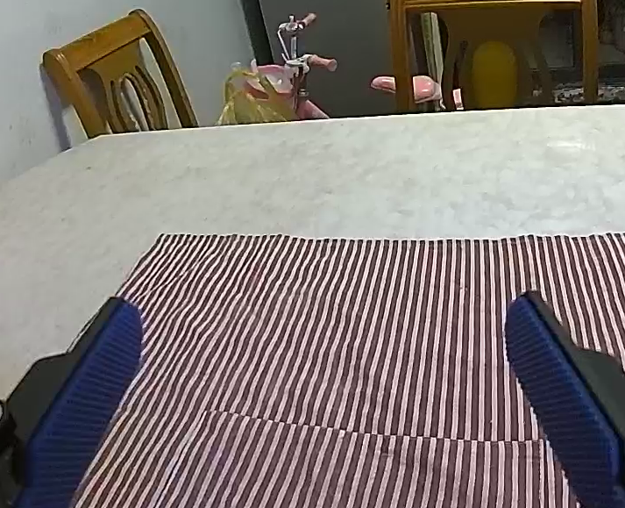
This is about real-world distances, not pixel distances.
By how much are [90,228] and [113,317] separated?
0.655 m

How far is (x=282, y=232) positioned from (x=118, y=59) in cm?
86.9

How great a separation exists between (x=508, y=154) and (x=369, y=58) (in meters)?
1.361

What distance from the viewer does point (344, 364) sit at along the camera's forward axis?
17.07 inches

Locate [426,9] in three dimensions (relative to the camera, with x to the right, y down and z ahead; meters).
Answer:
(0.216, -0.455, 0.919)

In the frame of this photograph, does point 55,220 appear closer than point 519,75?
Yes

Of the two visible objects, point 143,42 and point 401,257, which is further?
point 143,42

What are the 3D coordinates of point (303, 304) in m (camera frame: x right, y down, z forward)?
(-0.008, 0.047, 0.503)

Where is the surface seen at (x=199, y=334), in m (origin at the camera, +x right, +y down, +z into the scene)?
(-0.104, 0.077, 0.491)

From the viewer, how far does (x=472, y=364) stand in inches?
15.88

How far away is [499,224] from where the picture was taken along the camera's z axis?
0.543m

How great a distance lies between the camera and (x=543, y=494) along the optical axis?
297mm

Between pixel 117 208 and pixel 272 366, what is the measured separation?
16.39 inches

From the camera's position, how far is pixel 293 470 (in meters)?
0.358

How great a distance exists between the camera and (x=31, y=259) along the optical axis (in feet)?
2.180

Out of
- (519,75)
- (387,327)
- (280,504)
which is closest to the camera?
(280,504)

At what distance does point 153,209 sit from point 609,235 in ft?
1.881

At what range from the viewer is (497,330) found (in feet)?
1.396

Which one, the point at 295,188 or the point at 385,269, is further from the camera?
the point at 295,188

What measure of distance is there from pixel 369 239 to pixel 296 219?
10.3 cm

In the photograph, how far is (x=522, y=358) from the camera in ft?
0.364

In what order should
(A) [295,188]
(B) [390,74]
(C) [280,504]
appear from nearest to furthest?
(C) [280,504]
(A) [295,188]
(B) [390,74]

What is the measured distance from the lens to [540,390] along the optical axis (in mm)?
102
